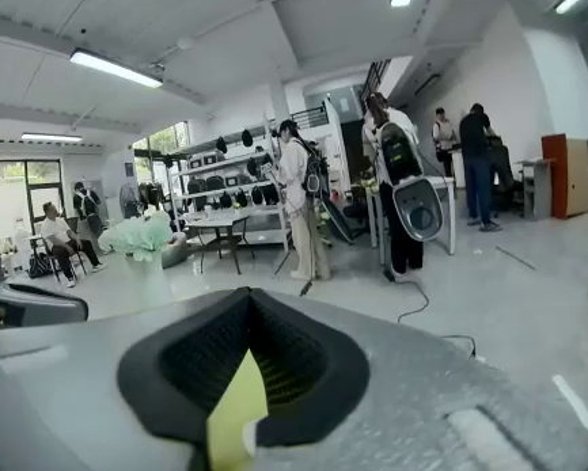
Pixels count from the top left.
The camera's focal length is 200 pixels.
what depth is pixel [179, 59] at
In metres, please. ~1.675 metres
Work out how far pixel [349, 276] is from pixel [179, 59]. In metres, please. ~3.206 metres
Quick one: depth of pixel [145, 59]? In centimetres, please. ~138.5 centimetres
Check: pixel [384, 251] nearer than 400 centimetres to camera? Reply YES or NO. YES
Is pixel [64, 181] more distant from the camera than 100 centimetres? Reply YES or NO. YES
